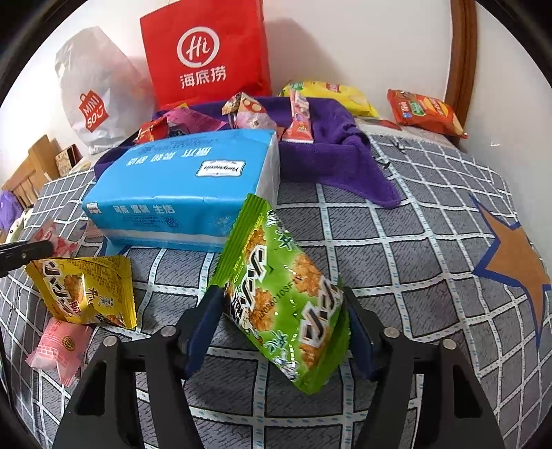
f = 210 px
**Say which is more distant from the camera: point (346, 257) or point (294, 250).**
Point (346, 257).

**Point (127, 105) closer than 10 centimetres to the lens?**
No.

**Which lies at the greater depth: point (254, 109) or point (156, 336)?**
Point (254, 109).

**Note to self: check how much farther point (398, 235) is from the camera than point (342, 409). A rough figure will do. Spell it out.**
Seven centimetres.

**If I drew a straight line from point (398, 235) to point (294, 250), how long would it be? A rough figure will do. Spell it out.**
Ten centimetres.

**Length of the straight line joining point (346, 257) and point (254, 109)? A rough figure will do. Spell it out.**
Nineteen centimetres.

